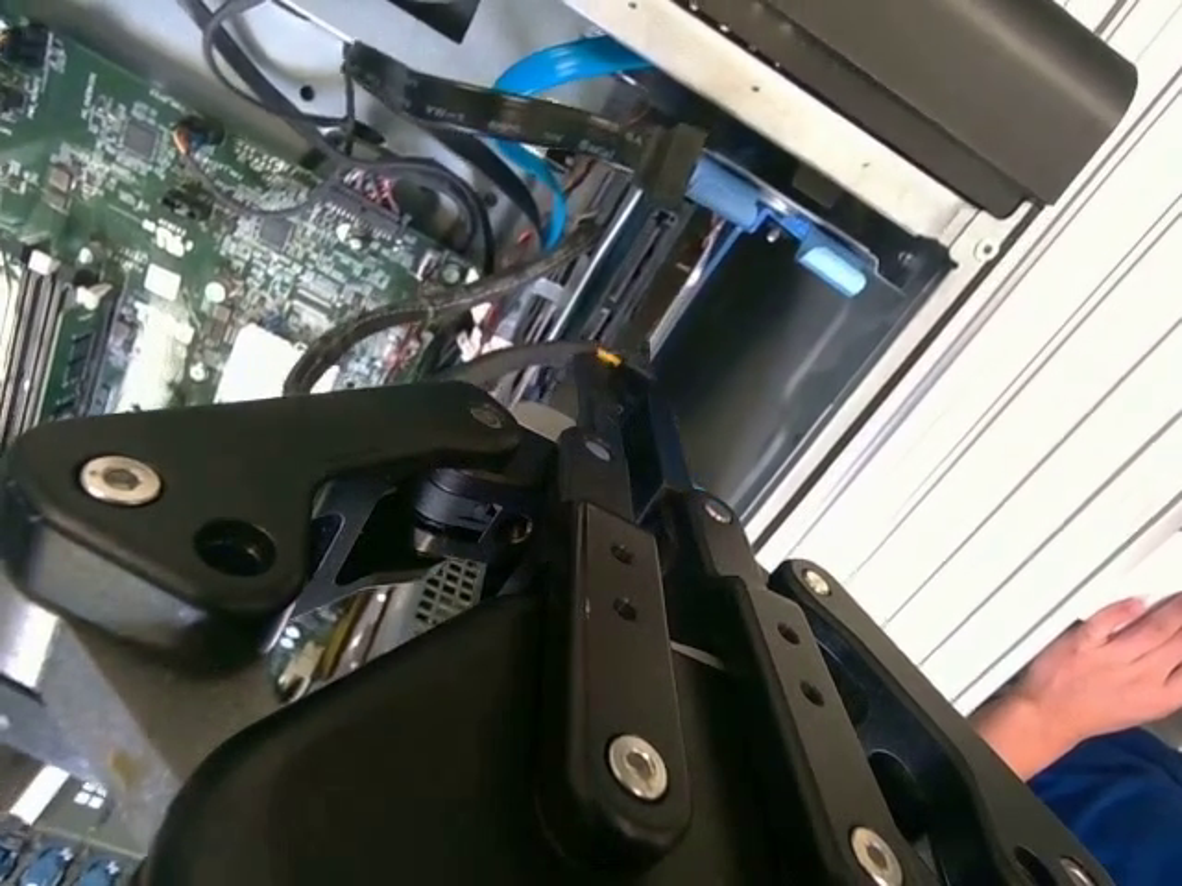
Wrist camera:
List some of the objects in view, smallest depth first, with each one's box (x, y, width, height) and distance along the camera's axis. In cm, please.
1. black ribbon cable: [345, 42, 320, 126]; 12.5 cm
2. blue flat cable: [493, 37, 157, 212]; 14.8 cm
3. blue plastic latch: [687, 157, 188, 140]; 16.1 cm
4. green circuit board: [0, 2, 475, 423]; 31.8 cm

